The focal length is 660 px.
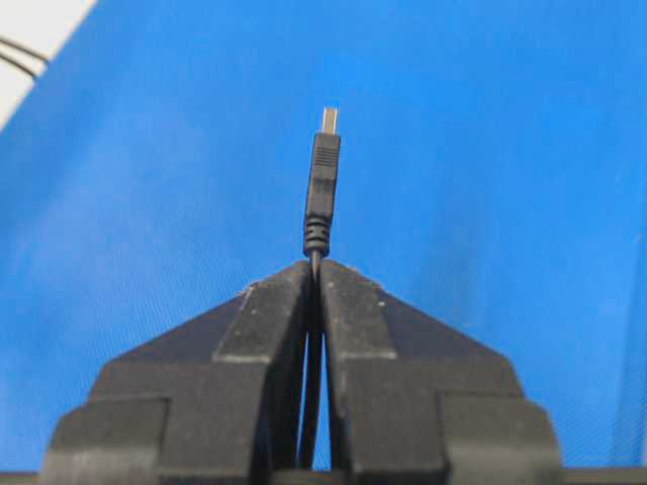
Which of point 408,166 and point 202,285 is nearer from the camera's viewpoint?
point 202,285

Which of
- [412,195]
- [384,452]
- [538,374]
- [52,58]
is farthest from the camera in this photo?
[52,58]

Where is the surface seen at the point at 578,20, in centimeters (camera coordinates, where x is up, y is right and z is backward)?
(10.4, 11.7, -29.6)

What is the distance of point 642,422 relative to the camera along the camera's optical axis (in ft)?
0.688

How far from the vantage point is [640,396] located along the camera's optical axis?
0.701 feet

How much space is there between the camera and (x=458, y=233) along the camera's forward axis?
24.2 centimetres

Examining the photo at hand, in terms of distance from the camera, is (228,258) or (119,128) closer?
(228,258)

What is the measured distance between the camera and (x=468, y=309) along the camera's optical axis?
0.747 feet

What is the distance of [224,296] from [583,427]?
0.125m

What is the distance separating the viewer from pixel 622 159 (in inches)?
10.22

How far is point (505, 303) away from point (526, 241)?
0.027 meters

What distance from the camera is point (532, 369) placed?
0.715 ft

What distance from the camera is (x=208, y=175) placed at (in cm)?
25.1

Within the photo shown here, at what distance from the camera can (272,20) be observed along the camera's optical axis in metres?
0.291

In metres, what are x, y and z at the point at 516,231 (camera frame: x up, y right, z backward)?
(0.007, 0.073, -0.243)

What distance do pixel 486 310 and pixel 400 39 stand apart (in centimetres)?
13.0

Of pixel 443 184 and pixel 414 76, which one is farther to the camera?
pixel 414 76

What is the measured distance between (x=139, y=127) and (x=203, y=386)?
0.680 ft

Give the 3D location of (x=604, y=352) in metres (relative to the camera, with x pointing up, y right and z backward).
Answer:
(-0.034, 0.096, -0.222)

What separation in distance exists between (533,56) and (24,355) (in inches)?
9.23

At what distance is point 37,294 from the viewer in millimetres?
227

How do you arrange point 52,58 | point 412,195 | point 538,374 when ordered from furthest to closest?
point 52,58
point 412,195
point 538,374

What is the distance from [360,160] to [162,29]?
0.359ft
